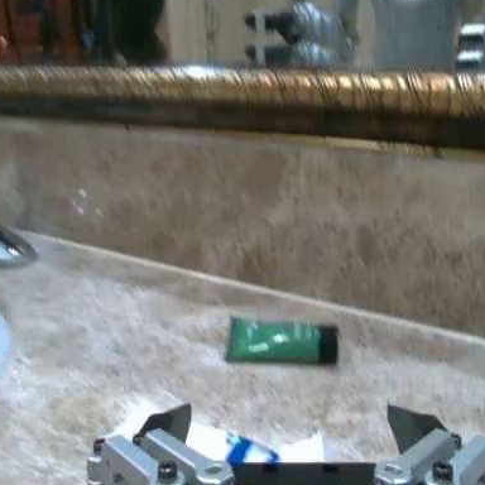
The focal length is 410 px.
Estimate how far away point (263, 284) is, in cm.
46.7
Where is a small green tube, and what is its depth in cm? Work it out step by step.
Location: (255, 341)
Edges: (229, 339), (336, 342)
Span in pixels = √((336 − 229)² + (342 − 339)²) = 107 px
True span ≈ 9.6 cm
Depth = focal length × true span / span in pixels = 410 × 9.6 / 107 = 36.8 cm
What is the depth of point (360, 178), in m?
0.391
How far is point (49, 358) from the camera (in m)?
0.377
